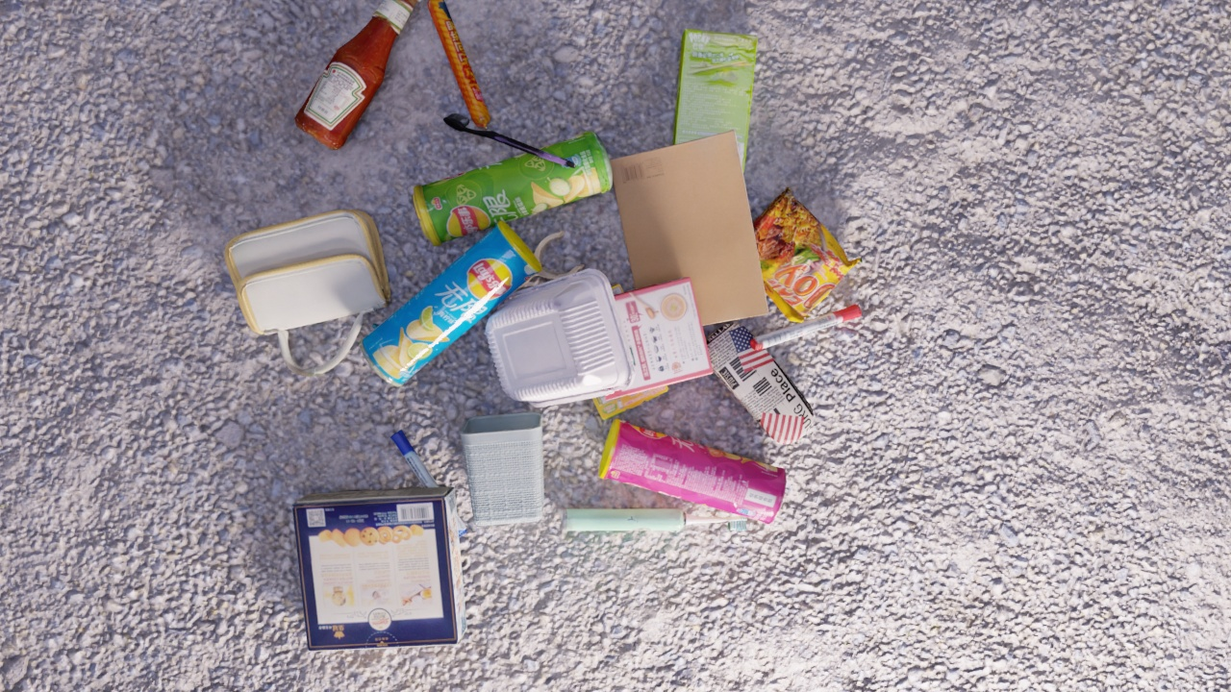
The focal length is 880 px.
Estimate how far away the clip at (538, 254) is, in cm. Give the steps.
Opposite edges: (520, 287), (584, 266)
Actual span parallel to the image plane ~ 7.8 cm
Span in the image = sqrt((584 - 520)**2 + (287 - 266)**2) = 67 px
Depth = focal length * actual span / span in the image = 880 * 7.8 / 67 = 102.4 cm
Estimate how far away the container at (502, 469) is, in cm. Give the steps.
Opposite edges: (502, 414), (502, 524)
Actual span parallel to the image plane ~ 12.7 cm
Span in the image = 524 - 414 = 110 px
Depth = focal length * actual span / span in the image = 880 * 12.7 / 110 = 101.6 cm
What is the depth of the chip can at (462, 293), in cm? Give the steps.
Opposite edges: (373, 368), (523, 241)
Actual span parallel to the image plane ~ 21.9 cm
Span in the image = sqrt((523 - 373)**2 + (368 - 241)**2) = 197 px
Depth = focal length * actual span / span in the image = 880 * 21.9 / 197 = 97.8 cm
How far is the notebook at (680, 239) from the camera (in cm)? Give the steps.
Opposite edges: (673, 144), (709, 325)
Actual span parallel to the image plane ~ 21.2 cm
Span in the image = sqrt((709 - 673)**2 + (325 - 144)**2) = 185 px
Depth = focal length * actual span / span in the image = 880 * 21.2 / 185 = 100.8 cm
